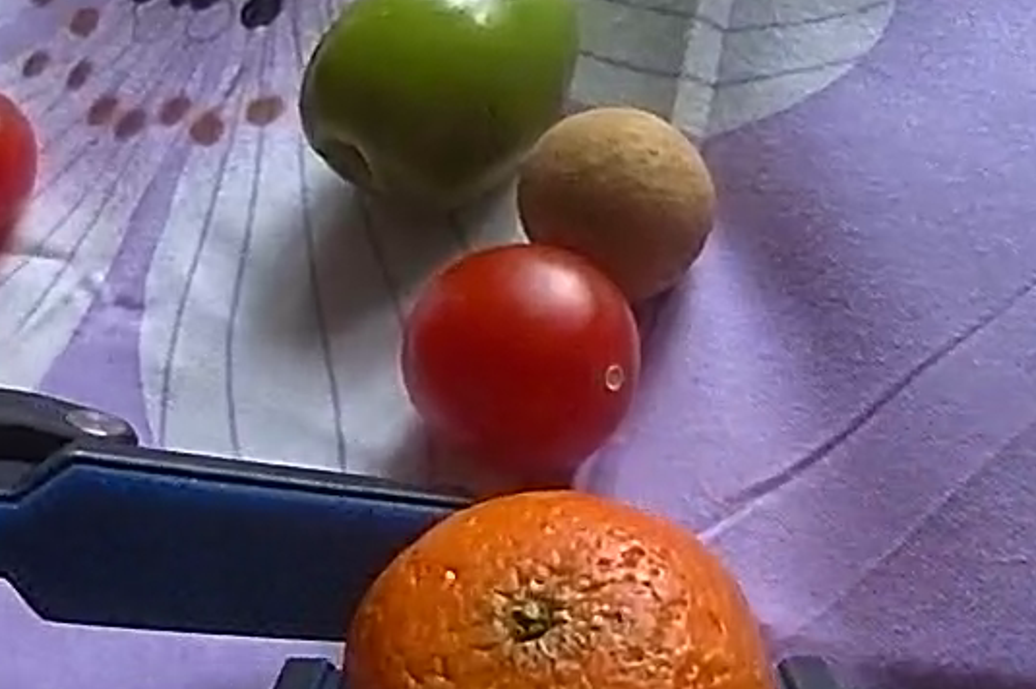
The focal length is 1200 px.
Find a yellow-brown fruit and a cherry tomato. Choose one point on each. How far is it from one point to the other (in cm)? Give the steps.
Yellow-brown fruit: at (612, 184), depth ≈ 14.7 cm
Cherry tomato: at (516, 341), depth ≈ 13.4 cm
Gap in the image plane ≈ 2.3 cm
Depth gap = 14.7 - 13.4 = 1.3 cm
Distance = sqrt(gap in the image plane^2 + depth gap^2) = sqrt(2.3^2 + 1.3^2) = 2.6 cm
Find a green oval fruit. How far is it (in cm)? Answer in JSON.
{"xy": [440, 70], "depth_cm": 15.4}
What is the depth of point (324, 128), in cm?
16.0
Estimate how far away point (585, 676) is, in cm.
9.7
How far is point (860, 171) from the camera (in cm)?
14.9
